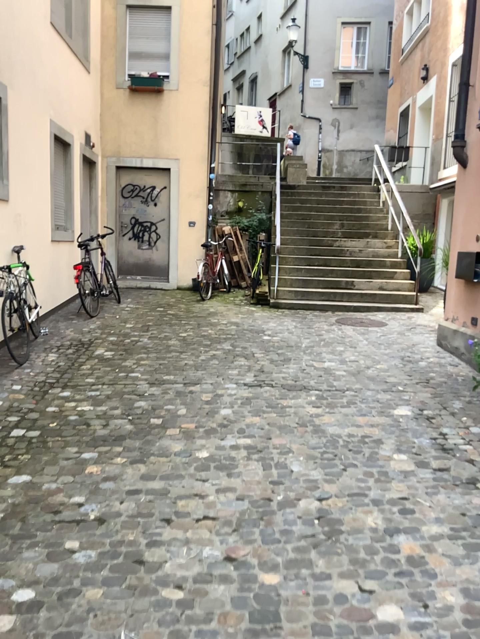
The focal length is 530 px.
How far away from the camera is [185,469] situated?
3143 mm

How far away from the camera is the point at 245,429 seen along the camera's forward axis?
147 inches

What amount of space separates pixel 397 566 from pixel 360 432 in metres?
1.42

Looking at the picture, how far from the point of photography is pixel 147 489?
2.92 m

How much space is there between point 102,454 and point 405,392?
2.57 metres

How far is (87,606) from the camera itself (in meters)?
2.07

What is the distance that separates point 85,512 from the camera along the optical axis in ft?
8.85

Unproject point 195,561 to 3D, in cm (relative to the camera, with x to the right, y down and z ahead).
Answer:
(-19, 110, 234)

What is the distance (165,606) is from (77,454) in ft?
4.78

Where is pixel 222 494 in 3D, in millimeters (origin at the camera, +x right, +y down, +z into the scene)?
(-90, 992, 2877)

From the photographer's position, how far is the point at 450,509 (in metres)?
2.75

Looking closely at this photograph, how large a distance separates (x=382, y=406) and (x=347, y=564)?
1985mm

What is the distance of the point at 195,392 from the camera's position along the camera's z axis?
14.6ft

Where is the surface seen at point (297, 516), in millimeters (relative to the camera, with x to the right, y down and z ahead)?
(296, 1036, 2674)

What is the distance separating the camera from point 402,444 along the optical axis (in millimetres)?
3494

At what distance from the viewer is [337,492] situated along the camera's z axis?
291cm
